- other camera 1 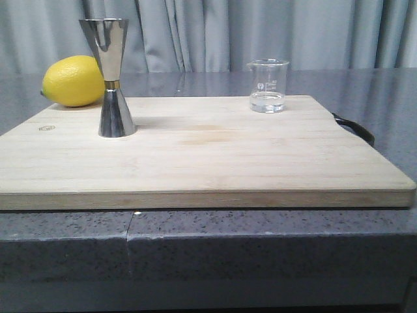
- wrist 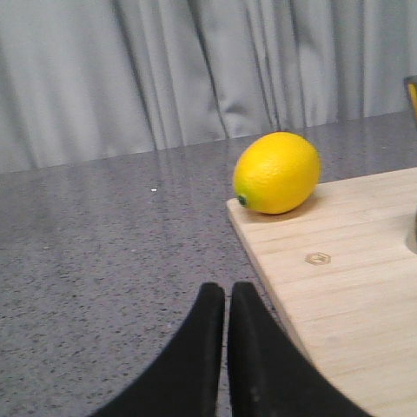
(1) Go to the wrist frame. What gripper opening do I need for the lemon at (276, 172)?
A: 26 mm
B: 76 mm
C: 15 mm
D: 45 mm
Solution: B
